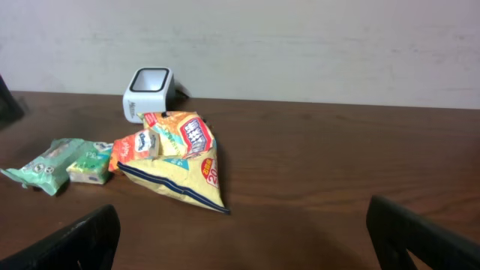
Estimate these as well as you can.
Input: Which direction, left or right, would you tug the snack bag at (43, 175) to get it nearer the middle of the image?
(A) right (B) left
Output: (A)
Input: Taking x to grow rightward, would the offset dx = x_object - x_centre for the snack bag at (43, 175) be positive or negative?
(A) negative (B) positive
Output: (A)
